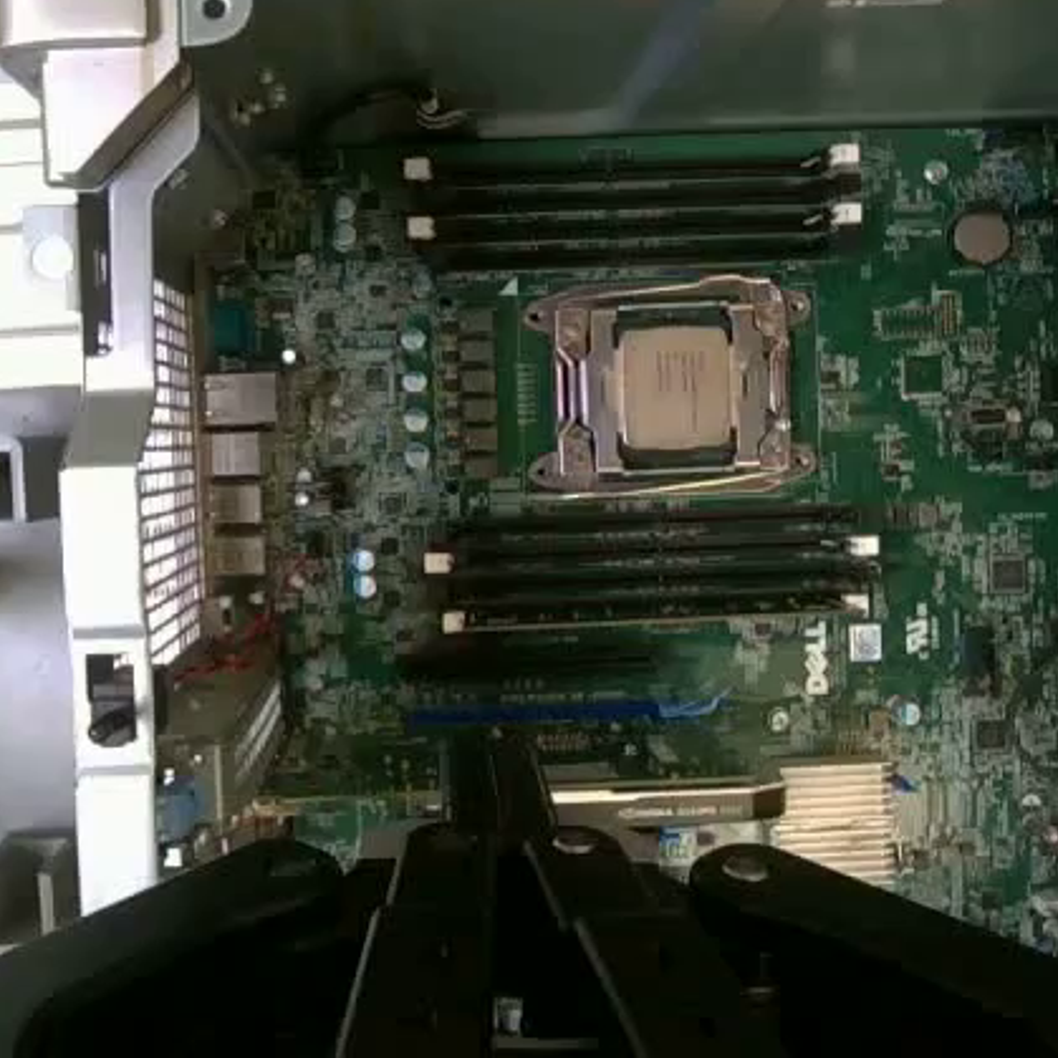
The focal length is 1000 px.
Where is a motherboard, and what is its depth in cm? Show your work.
Position in the image: (637, 450)
Endpoints: (637, 137), (637, 829)
Size in pixels = 829 - 137 = 692 px
Actual size ~ 23.4 cm
Distance from the camera = focal length * actual size / size in pixels = 1000 * 23.4 / 692 = 33.8 cm
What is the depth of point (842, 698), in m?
0.36
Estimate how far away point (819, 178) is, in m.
0.35
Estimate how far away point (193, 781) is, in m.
0.25
